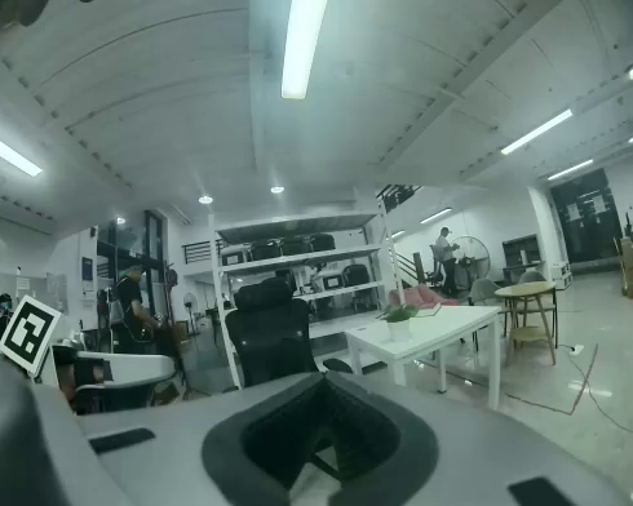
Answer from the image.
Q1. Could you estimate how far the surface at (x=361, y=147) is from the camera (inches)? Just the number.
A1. 102.1

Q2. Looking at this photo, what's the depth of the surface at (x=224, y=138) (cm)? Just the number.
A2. 197.1

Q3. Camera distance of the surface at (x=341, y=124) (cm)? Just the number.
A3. 212.8

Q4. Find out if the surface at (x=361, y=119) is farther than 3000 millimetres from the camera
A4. No

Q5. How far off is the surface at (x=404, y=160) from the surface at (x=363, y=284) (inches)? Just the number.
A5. 92.5

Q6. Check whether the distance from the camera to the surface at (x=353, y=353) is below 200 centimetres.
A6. Yes

